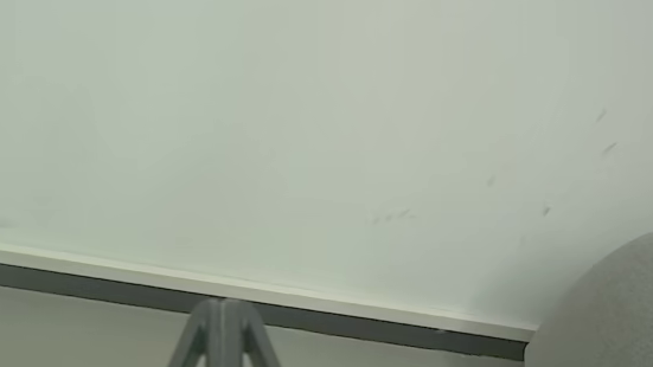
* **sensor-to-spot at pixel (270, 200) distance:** 689mm
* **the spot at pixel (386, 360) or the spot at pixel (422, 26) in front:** the spot at pixel (422, 26)
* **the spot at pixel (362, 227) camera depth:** 728mm
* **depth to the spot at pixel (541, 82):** 685mm
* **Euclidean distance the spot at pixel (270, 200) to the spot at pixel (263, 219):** 26mm
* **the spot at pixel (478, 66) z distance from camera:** 664mm
